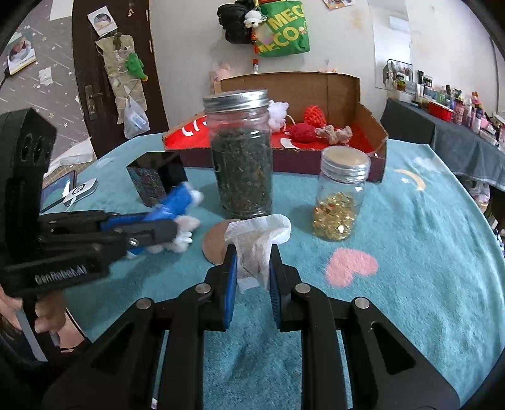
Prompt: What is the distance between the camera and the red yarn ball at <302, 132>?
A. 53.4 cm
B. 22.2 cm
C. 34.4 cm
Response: C

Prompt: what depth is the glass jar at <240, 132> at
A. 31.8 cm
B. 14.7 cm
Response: B

